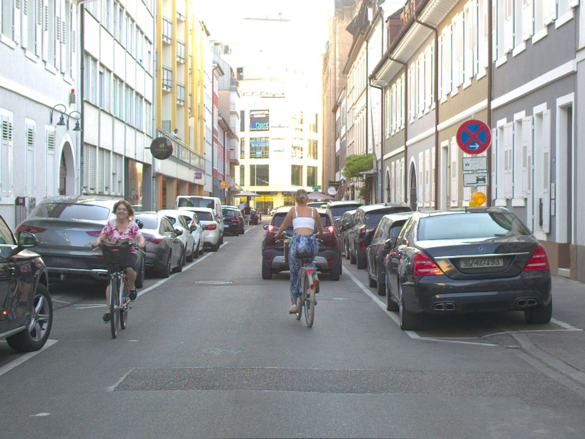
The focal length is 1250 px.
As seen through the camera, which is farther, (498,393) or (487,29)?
(487,29)

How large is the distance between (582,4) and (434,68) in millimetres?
24040

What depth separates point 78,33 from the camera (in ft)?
120

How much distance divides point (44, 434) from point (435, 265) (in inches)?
286

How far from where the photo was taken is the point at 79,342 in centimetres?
1440

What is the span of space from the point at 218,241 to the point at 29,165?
1523 cm

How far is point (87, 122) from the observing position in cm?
3734

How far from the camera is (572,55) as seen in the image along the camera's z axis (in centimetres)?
2432

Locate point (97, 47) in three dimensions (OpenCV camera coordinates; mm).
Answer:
(-6020, -5256, 38597)

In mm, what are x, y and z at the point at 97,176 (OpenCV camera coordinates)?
(-6164, -1350, 39530)

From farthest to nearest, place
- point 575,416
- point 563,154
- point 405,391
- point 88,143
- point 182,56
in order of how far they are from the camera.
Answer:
point 182,56 > point 88,143 > point 563,154 > point 405,391 > point 575,416

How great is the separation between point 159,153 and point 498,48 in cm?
2715

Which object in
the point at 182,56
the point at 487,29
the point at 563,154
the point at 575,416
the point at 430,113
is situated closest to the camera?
the point at 575,416

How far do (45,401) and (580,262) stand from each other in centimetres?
1652

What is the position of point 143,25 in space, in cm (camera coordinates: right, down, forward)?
(-617, -795, 5181)

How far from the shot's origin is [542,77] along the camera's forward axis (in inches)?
1070

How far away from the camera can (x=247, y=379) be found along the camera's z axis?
36.3ft

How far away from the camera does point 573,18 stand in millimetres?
24343

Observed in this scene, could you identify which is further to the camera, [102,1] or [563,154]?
[102,1]

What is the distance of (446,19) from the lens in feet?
140

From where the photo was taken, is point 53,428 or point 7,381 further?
point 7,381

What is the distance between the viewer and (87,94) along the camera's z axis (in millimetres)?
37494

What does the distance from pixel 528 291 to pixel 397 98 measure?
5065 cm
